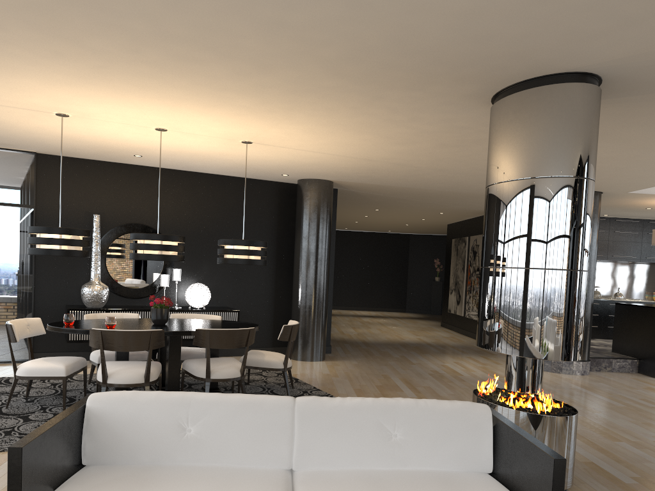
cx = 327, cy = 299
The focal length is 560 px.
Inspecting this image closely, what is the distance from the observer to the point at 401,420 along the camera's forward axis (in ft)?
8.84

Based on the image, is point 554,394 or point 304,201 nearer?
point 554,394

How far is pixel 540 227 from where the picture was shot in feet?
12.1

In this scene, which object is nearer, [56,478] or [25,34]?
[56,478]

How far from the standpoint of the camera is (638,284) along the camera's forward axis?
40.5 feet

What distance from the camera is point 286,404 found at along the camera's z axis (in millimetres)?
2670

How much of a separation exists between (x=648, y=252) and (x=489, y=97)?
921 cm

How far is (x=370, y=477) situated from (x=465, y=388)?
4.82m

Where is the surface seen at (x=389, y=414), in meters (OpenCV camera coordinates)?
(0.30, 0.55, 2.70)

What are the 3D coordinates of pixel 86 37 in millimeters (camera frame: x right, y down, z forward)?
(-1442, -1571, 3382)

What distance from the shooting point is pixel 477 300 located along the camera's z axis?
12368 mm

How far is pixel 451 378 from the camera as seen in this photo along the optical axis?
25.4ft

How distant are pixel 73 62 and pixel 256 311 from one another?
17.5ft

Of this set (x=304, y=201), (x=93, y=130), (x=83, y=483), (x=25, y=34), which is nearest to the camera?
(x=83, y=483)

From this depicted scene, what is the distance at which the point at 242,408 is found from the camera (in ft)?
8.65

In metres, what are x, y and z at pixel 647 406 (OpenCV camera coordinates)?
(3.69, 1.24, 6.51)

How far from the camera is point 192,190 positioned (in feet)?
27.0

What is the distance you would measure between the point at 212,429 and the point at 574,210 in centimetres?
262

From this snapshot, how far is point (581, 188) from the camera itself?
361 cm

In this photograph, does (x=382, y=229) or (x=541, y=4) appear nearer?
(x=541, y=4)

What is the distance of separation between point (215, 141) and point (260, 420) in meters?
4.27

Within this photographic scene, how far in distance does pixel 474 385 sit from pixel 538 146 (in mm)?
4234

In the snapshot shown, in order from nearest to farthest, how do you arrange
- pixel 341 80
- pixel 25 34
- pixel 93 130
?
pixel 25 34 → pixel 341 80 → pixel 93 130
